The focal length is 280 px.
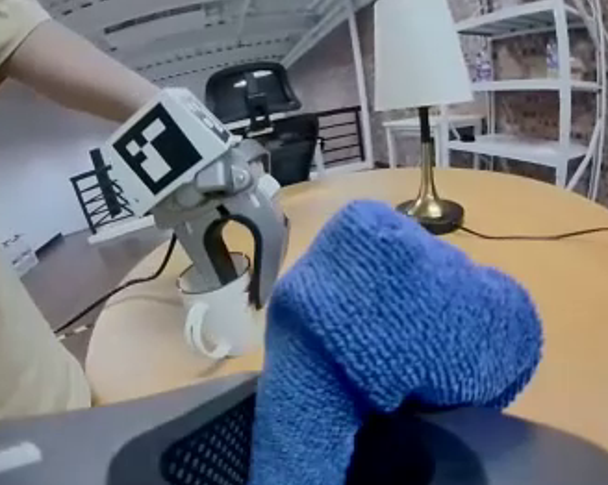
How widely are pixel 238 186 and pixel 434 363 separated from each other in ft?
0.652

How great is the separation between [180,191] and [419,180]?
68.5cm

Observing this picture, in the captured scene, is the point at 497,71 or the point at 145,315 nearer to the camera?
the point at 145,315

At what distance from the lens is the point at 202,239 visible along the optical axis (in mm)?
243

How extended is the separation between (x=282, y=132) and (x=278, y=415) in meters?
0.969

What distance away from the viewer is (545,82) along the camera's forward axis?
1059 mm

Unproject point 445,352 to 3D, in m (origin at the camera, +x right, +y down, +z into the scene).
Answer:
(0.037, 0.029, 0.066)

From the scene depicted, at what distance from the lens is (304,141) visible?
3.318 ft

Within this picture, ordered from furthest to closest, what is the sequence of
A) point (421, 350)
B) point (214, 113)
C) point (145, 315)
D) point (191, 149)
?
point (214, 113) → point (145, 315) → point (191, 149) → point (421, 350)

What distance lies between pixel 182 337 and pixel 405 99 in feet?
1.418

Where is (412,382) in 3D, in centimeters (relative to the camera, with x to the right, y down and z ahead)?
(2.8, 3.7, 6.6)

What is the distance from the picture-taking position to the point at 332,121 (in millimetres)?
3917

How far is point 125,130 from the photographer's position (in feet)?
0.625

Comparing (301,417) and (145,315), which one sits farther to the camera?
(145,315)

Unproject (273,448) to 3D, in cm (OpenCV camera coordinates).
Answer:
(-0.9, 6.4, 7.4)

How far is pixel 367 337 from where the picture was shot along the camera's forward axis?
0.069 m

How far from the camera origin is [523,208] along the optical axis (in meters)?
0.461

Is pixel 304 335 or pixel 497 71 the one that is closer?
pixel 304 335

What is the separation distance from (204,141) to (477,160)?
8.946 feet

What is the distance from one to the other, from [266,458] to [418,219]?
1.465ft

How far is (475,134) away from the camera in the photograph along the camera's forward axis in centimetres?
208.0

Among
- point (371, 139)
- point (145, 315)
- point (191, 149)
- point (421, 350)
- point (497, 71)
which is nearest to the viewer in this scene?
point (421, 350)

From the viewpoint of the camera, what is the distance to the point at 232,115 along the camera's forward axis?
84.3cm
